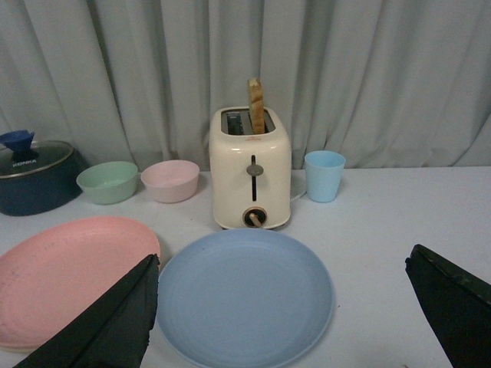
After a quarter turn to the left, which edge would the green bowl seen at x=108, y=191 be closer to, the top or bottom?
bottom

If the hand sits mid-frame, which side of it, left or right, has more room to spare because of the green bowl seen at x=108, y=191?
right

